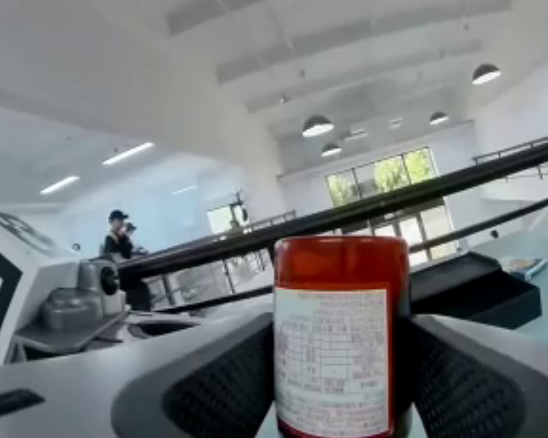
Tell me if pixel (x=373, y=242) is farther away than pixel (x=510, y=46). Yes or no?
No.
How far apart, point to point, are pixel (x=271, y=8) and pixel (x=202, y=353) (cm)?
417 cm.
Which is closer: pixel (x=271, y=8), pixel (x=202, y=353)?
Pixel (x=202, y=353).
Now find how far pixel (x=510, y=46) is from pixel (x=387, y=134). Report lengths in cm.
328 cm.
